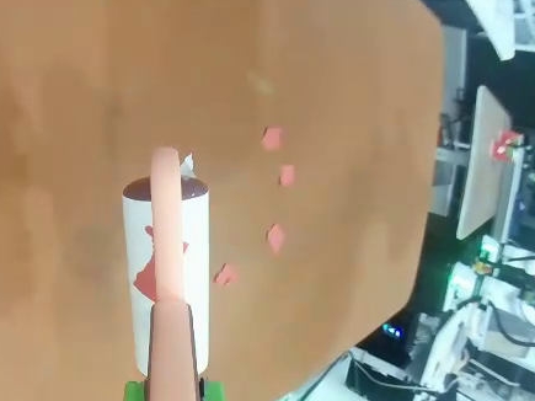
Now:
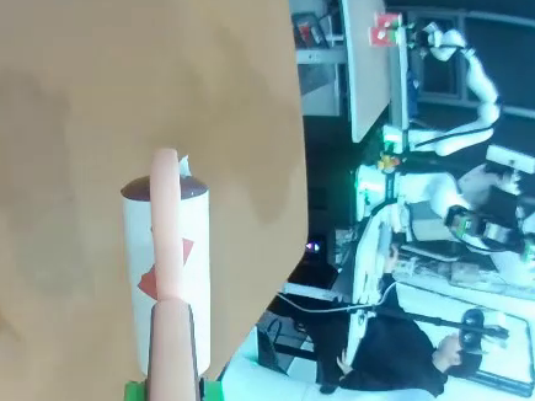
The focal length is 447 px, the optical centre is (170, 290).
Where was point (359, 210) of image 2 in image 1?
[447, 302]
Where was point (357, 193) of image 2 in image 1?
[448, 285]
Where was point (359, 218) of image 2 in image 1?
[445, 308]
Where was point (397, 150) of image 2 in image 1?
[492, 259]
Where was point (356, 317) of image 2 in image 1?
[418, 400]
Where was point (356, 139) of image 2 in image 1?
[459, 236]
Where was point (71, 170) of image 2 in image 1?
[314, 166]
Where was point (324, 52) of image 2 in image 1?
[449, 152]
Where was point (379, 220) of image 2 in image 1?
[460, 319]
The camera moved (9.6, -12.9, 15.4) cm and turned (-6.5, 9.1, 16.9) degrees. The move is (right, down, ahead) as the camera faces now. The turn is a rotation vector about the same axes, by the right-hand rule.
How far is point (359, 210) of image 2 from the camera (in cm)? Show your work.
In image 1: (447, 302)
Lens distortion: too large to triangulate
Depth by eye ~ 157.3 cm
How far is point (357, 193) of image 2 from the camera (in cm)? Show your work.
In image 1: (448, 285)
Lens distortion: too large to triangulate
Depth by eye ~ 152.3 cm
